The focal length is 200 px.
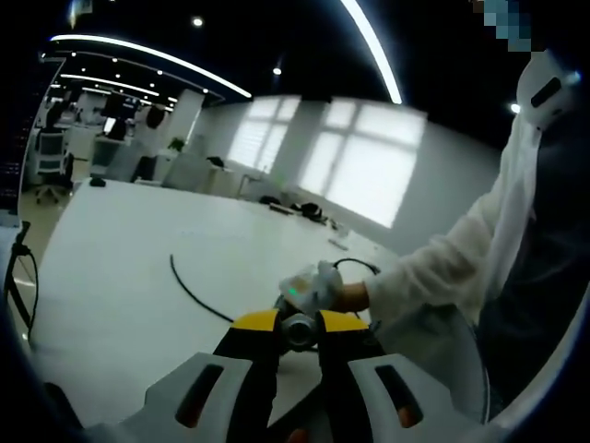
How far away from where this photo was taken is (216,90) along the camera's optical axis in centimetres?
395.2

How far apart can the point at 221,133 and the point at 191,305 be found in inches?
200.19

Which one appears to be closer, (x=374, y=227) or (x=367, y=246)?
(x=367, y=246)

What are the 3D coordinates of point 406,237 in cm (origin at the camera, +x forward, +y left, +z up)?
(219.4, -136.5, -17.9)

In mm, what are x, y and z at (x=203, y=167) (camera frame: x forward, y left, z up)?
(1457, 795, 470)

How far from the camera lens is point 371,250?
156.1 centimetres

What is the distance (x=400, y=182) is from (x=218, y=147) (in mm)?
4260

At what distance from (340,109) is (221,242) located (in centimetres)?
296.1

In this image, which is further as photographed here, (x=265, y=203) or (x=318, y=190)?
(x=318, y=190)

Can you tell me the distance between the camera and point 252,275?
548mm

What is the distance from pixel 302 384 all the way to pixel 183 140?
3.79m

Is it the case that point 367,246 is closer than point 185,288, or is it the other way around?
point 185,288

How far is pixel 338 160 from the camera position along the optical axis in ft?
8.99

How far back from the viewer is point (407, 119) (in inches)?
84.16

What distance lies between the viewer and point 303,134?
309.2 cm

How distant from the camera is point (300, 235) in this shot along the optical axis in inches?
46.11

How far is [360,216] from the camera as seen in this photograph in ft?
8.37
